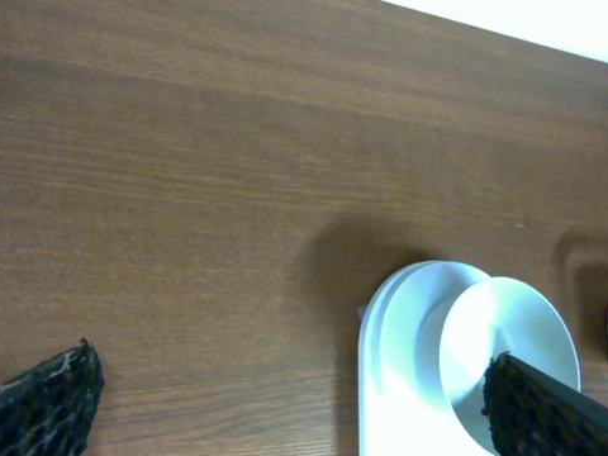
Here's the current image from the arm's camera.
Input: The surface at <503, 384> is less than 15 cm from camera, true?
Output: Yes.
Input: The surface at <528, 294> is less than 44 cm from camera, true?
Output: Yes.
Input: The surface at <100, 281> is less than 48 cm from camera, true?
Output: Yes.
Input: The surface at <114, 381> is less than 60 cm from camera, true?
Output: Yes.
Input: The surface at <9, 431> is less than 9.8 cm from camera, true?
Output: Yes.
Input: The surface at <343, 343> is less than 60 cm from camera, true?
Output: Yes.
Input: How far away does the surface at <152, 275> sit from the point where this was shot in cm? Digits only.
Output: 29.6
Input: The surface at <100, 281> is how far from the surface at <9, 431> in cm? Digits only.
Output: 23.8
